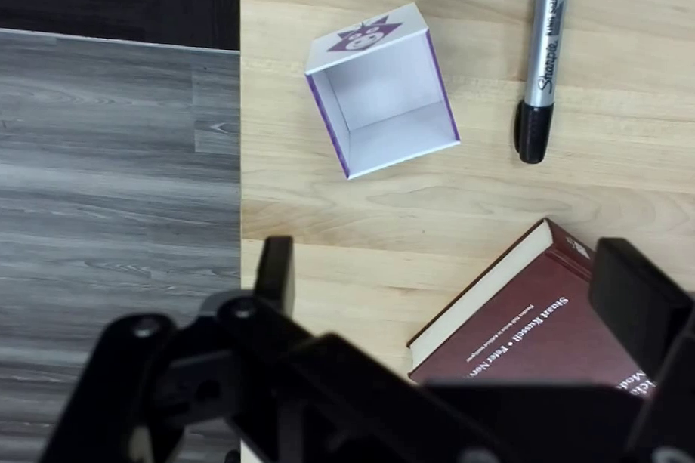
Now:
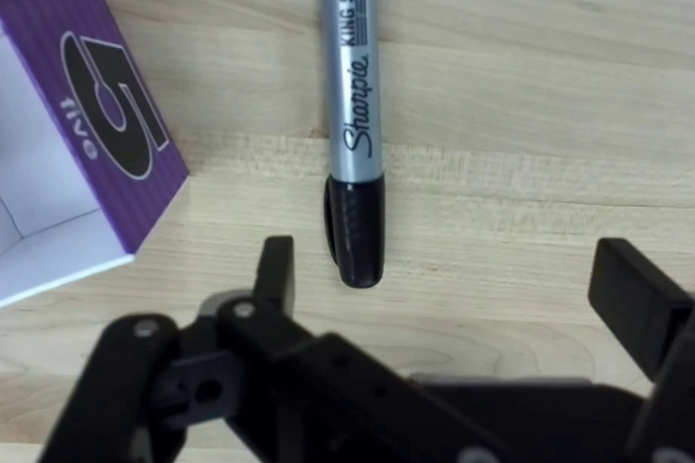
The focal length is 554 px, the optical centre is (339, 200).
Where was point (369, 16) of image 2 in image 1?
[560, 19]
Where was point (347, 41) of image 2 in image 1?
[548, 33]
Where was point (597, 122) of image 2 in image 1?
[676, 74]
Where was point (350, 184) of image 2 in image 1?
[536, 107]
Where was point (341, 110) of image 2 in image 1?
[537, 68]
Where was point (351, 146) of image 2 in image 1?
[541, 88]
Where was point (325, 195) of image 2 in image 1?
[517, 112]
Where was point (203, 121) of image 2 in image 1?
[455, 71]
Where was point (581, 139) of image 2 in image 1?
[666, 83]
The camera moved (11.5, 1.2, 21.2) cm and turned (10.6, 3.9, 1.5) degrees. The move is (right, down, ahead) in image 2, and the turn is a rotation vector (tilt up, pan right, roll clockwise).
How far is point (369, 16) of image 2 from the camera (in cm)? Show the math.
Match in image 1: (560, 19)
Lens distortion: small
Without the rotation = (560, 19) rotated by (-10.6, -3.9, -1.5) degrees = (506, 125)
Parallax in x = 506 - 369 = 137 px
Pixels from centre = 506 - 339 = 167 px
Depth = (focal length * move right - pixels from centre * move ahead) / parallax = (554 * 11.5 - 167 * 21.2) / 137 = (6371 - 3540.4) / 137 = 2830.6 / 137 = 20.7 cm
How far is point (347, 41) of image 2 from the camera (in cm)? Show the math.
Match in image 1: (548, 33)
Lens distortion: small
Without the rotation = (548, 33) rotated by (-10.6, -3.9, -1.5) degrees = (496, 138)
Parallax in x = 496 - 347 = 149 px
Pixels from centre = 496 - 339 = 157 px
Depth = (focal length * move right - pixels from centre * move ahead) / parallax = (554 * 11.5 - 157 * 21.2) / 149 = (6371 - 3328.4) / 149 = 3042.6 / 149 = 20.4 cm
